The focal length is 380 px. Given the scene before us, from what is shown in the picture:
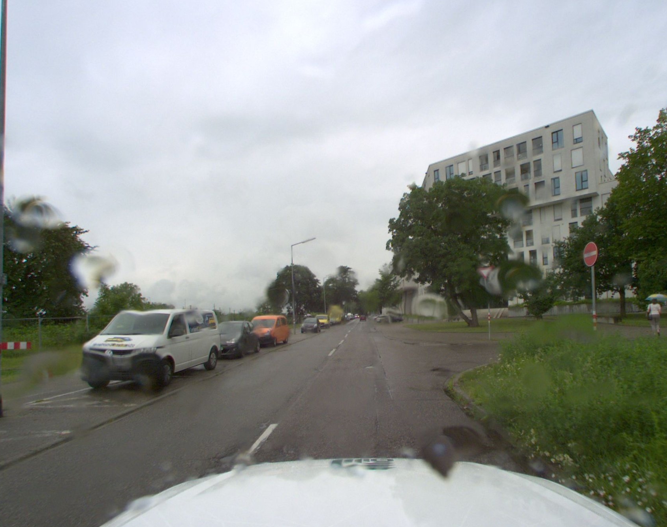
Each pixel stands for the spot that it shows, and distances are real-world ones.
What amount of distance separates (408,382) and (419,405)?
212cm

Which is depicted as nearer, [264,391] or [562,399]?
[562,399]

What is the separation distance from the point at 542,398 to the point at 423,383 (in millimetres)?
5192

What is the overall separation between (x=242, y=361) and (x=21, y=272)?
24989 millimetres

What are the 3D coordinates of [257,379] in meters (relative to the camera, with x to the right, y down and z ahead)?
(-2.01, 3.07, 10.08)

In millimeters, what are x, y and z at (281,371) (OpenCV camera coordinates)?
(-1526, 3187, 11213)

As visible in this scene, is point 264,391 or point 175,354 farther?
point 175,354

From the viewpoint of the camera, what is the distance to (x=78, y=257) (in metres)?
34.9

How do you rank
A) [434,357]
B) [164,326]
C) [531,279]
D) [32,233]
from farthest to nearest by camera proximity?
[32,233], [531,279], [434,357], [164,326]

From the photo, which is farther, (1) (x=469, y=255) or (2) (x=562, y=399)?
(1) (x=469, y=255)

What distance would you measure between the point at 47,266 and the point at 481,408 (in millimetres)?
35913

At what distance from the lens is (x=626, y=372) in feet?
11.9

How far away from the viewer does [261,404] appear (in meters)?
6.70

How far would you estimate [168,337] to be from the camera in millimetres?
10043

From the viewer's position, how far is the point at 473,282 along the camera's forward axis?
27.9m

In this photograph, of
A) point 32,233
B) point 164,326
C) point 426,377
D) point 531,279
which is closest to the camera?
point 426,377

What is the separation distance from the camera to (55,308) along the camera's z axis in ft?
126

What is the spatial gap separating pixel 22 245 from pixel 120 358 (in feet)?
92.6

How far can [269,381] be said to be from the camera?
9432 millimetres

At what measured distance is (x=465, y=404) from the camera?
20.2 feet

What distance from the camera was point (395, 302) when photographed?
202 ft

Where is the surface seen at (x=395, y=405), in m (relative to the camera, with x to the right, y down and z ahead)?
(1.07, 2.40, 6.26)

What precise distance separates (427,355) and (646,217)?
25182 mm
